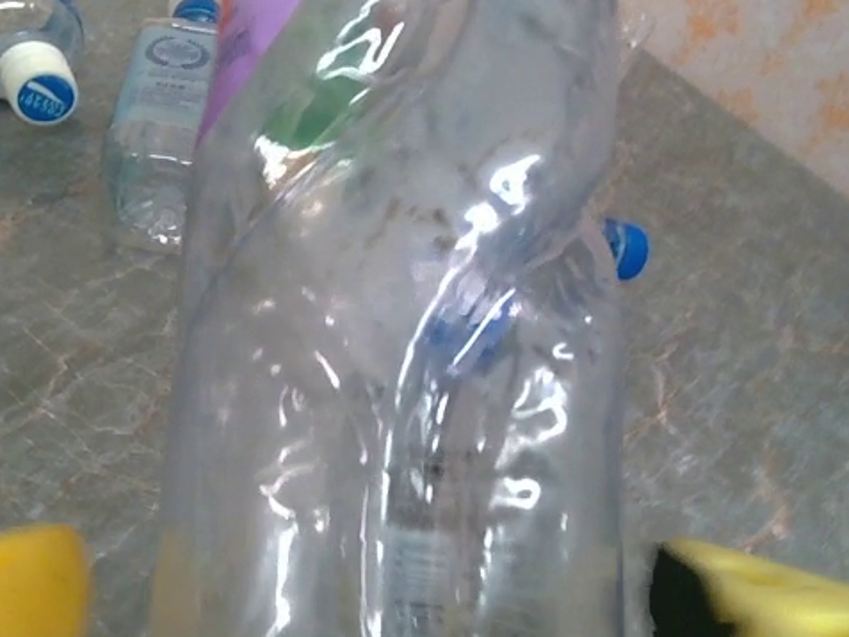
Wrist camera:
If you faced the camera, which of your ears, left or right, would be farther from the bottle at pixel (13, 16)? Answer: Left.
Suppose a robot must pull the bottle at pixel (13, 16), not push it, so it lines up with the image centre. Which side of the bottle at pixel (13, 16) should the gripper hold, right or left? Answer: Right.
